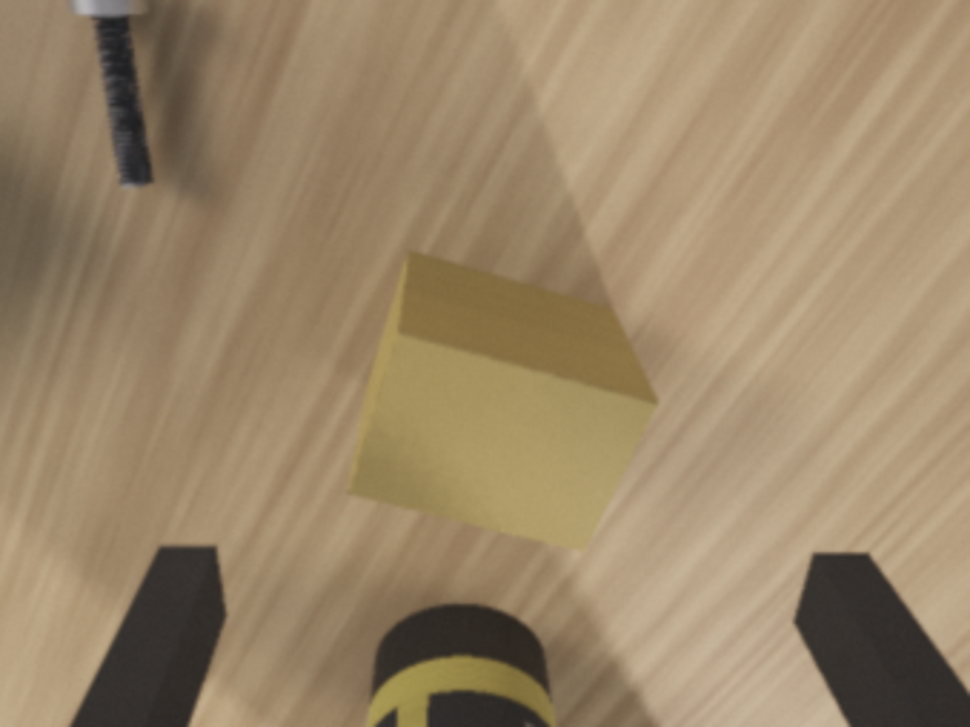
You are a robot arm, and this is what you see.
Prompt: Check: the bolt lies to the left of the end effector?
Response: yes

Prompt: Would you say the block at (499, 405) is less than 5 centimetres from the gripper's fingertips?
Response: yes

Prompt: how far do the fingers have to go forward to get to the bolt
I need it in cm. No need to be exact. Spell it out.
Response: four centimetres

